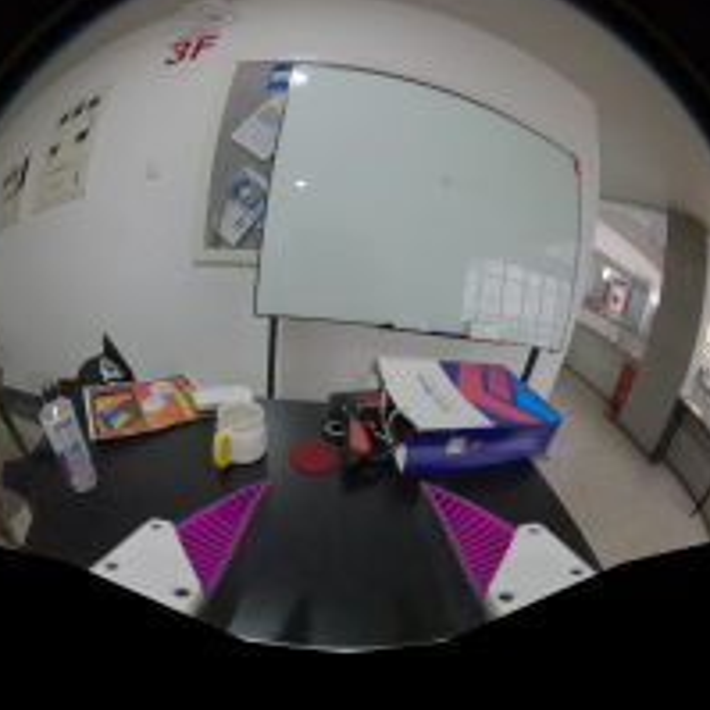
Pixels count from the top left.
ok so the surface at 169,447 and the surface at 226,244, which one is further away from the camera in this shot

surface at 226,244

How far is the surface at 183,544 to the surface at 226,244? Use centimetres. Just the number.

131

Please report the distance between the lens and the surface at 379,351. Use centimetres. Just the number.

148

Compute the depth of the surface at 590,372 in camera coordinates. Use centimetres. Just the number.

355

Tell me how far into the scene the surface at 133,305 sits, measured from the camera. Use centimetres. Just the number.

121

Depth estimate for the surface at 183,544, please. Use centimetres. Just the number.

8

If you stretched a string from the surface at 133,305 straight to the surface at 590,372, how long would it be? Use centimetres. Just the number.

508

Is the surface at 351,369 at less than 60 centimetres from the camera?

No.

